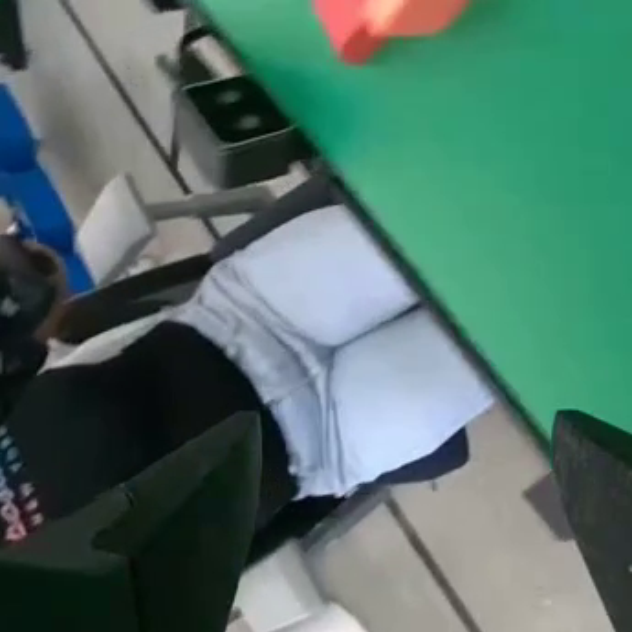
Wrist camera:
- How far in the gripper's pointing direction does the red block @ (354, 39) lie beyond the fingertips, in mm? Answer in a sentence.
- Moving straight along its axis, the tool tip reaches the level of the red block @ (354, 39) after 151 millimeters.
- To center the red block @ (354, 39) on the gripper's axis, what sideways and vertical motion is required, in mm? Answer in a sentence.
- It's 8 millimeters left and 82 millimeters up in the gripper's frame.
